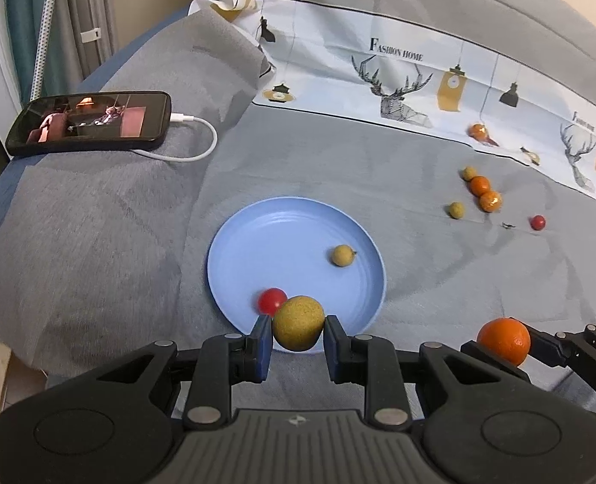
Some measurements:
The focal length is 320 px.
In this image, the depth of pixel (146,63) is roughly 29 centimetres.
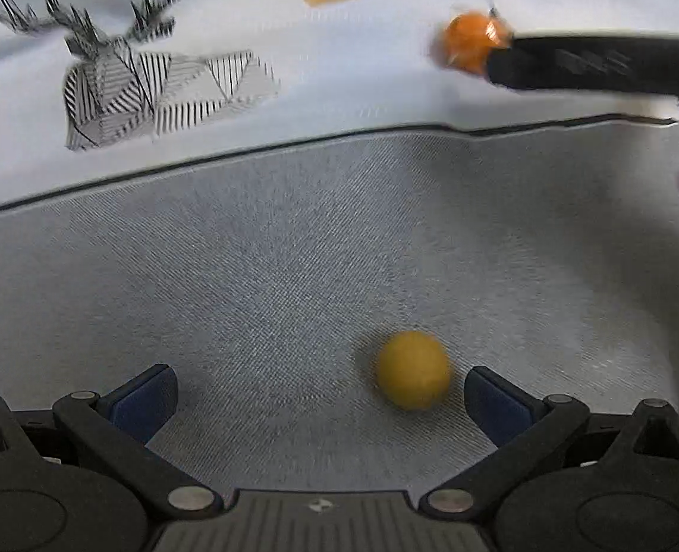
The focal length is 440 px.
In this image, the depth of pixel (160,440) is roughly 14 centimetres.
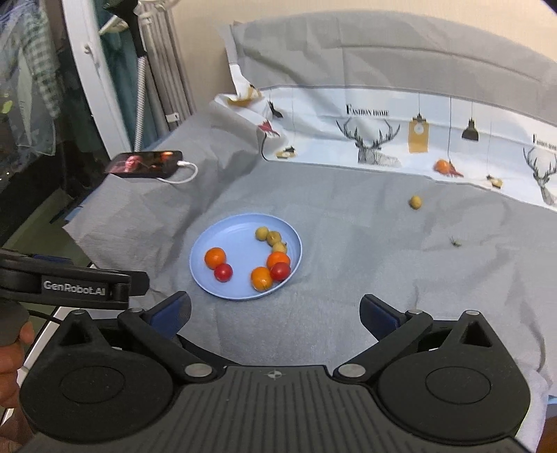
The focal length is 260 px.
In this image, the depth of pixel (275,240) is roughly 46 centimetres.
